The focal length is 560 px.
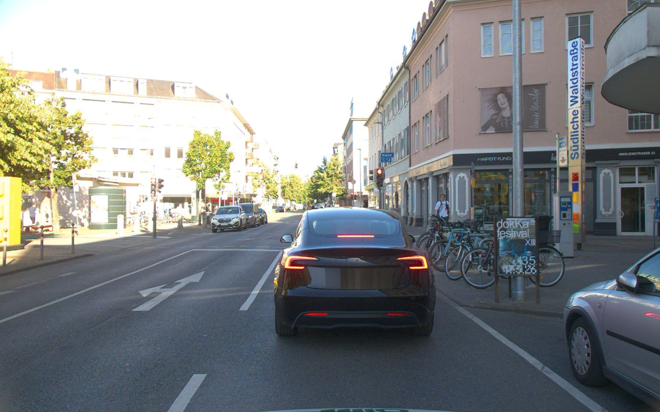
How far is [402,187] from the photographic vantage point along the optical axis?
43654mm

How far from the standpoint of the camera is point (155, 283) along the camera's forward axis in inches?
436

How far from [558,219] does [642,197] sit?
14.2 meters

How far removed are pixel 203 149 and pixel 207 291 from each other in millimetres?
34938

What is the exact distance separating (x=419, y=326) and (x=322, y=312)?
1.20 meters

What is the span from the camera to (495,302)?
8406mm

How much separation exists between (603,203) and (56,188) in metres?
30.3

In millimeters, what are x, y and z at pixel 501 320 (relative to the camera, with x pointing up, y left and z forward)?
(-1488, -2182, 7315)

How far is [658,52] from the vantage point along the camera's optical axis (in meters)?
8.77

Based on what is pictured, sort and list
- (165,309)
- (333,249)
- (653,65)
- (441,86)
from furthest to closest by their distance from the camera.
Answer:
(441,86) > (653,65) > (165,309) > (333,249)

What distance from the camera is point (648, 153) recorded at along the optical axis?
24596 mm

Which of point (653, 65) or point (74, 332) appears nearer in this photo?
point (74, 332)

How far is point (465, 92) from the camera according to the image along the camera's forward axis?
27273 mm

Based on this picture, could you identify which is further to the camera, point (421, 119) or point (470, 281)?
point (421, 119)

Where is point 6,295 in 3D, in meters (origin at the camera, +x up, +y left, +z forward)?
(-1.64, 6.13, 10.33)

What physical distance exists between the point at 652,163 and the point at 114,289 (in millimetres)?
23456

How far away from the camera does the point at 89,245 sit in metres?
23.0

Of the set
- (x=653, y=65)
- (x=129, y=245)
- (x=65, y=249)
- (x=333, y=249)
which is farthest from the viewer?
(x=129, y=245)

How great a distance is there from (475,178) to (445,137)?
2.86 metres

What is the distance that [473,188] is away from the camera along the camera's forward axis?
31.3 metres

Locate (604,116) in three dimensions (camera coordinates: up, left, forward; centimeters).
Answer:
(375, -1223, 2527)

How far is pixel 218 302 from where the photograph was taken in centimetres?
868

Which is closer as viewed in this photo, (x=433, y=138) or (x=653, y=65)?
(x=653, y=65)
